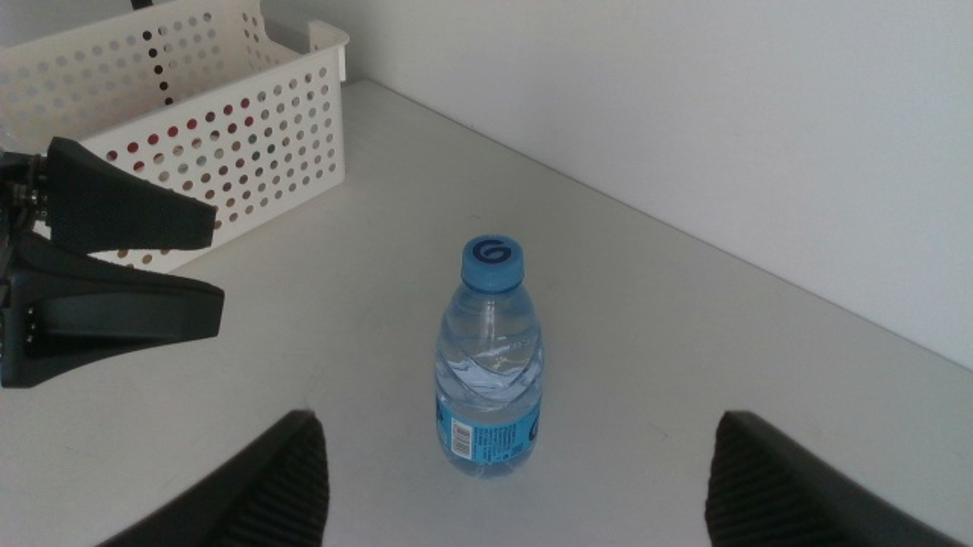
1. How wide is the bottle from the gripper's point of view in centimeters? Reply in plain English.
About 6.1cm.
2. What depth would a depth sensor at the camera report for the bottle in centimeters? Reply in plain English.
Close to 36.9cm.
